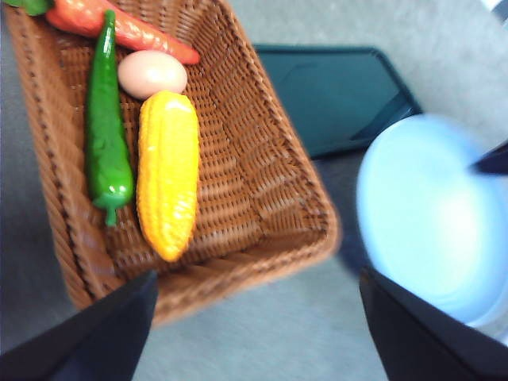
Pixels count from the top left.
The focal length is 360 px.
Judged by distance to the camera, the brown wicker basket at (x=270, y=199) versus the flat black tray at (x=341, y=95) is closer.
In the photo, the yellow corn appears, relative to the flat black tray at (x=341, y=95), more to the left.
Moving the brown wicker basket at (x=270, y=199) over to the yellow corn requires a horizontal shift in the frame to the left.
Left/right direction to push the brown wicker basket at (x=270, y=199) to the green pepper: left.
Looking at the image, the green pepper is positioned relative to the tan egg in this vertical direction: down.
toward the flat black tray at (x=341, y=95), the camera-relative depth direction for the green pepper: farther
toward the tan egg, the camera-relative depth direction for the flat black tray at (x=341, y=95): closer
